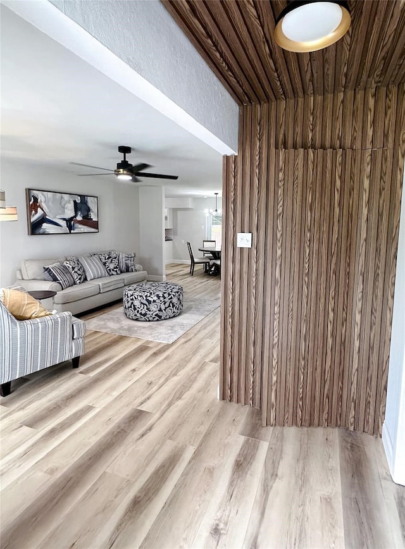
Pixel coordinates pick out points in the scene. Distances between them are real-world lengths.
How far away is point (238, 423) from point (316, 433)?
1.83 ft

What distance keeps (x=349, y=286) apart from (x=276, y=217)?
0.71 meters

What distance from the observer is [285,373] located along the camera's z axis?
2439mm

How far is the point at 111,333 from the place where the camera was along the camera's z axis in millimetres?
4504

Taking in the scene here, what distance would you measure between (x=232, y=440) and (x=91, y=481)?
0.94 m

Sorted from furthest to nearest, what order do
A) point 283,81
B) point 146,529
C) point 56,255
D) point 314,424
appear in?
point 56,255 > point 314,424 > point 283,81 > point 146,529

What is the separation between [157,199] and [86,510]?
7109 mm

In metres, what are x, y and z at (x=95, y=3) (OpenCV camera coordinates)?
(-0.32, -0.80, 0.98)

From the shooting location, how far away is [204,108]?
1.82 metres

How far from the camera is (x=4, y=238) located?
199 inches

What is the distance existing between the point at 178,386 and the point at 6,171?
4259 mm

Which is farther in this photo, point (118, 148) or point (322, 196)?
point (118, 148)

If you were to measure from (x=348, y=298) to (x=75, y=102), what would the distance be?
254cm

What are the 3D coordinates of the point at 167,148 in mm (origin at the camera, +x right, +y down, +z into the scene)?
(-438, -1566, 4113)

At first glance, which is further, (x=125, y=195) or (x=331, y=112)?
(x=125, y=195)

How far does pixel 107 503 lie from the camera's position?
177 centimetres

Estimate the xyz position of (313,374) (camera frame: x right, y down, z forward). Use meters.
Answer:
(0.82, 0.73, 2.42)

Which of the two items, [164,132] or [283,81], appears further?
[164,132]

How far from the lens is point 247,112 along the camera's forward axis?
252 cm

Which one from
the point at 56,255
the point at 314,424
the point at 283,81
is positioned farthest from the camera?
the point at 56,255

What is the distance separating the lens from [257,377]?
271cm

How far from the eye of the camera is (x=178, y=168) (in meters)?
5.56

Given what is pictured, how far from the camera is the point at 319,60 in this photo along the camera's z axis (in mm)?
1789
